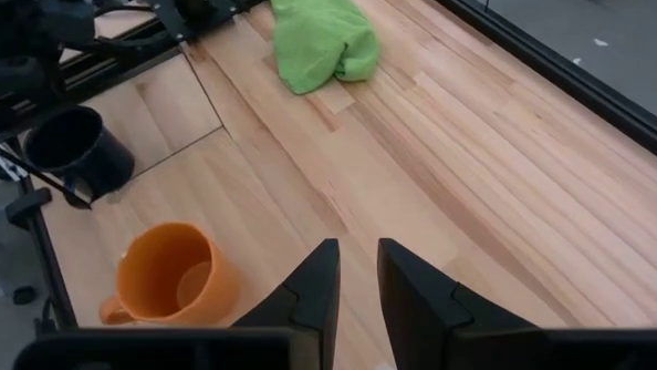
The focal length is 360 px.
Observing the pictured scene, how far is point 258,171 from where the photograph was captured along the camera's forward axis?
508 mm

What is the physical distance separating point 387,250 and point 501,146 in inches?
18.13

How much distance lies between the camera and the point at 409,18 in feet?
2.086

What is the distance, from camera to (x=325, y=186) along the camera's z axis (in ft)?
1.597

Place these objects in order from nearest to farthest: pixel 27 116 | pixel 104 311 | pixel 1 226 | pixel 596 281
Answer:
1. pixel 104 311
2. pixel 596 281
3. pixel 27 116
4. pixel 1 226

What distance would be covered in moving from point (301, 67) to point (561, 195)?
414 mm

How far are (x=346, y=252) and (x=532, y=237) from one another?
0.743ft

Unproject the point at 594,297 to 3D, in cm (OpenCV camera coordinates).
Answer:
(29.7, 12.5, 39.3)

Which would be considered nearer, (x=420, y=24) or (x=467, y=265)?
(x=467, y=265)

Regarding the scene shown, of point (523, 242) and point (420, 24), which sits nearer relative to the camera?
point (523, 242)

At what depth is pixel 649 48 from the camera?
5.668 feet

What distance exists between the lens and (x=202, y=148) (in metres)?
0.481

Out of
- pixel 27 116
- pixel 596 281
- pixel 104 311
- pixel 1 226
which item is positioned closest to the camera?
pixel 104 311

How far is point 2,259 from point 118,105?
133.0 cm

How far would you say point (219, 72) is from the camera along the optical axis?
610 mm

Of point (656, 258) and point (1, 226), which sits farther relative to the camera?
point (1, 226)

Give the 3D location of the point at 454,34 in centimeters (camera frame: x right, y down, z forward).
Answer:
(21.2, -25.3, 60.7)

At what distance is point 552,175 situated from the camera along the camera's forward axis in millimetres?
469

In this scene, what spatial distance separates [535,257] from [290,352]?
1.516ft

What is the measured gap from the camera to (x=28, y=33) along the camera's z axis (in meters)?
0.380

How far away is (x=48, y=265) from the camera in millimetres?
469

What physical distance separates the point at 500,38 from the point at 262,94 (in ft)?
1.301

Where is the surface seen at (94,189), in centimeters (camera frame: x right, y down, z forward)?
(-30.7, 0.7, 46.9)
